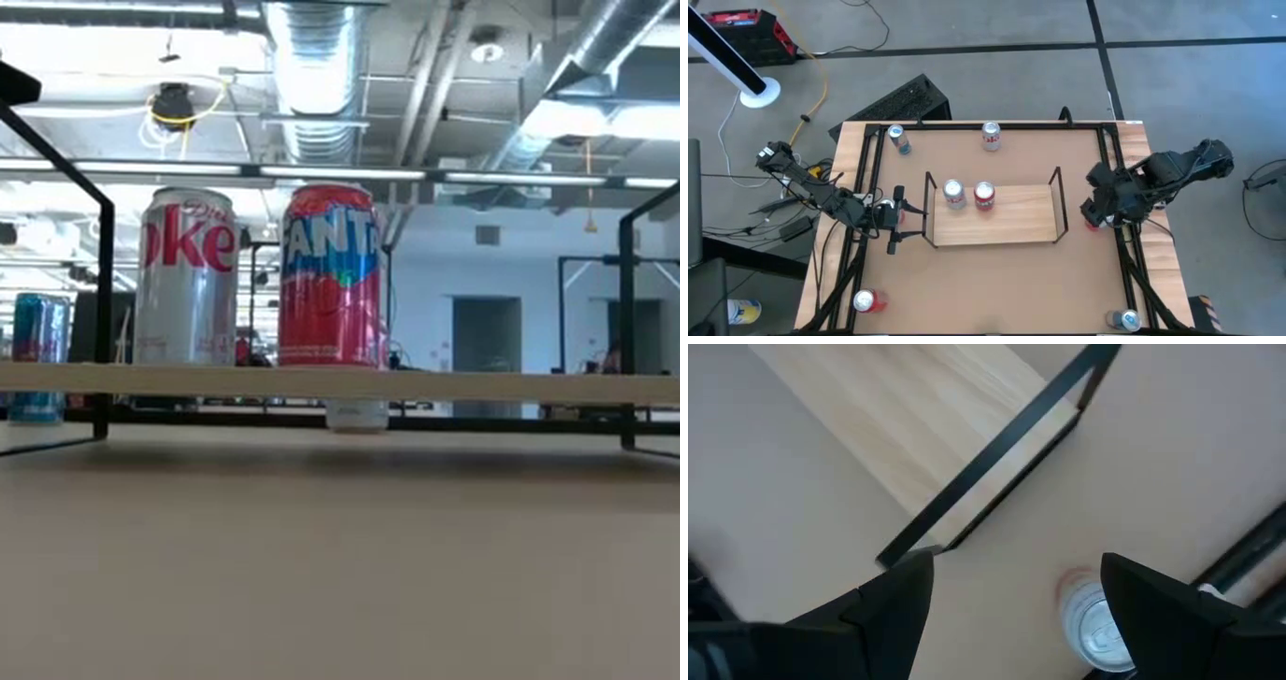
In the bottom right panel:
From the fingertips, the distance to the red can seen at (x=1096, y=624) comes to 13.4 cm.
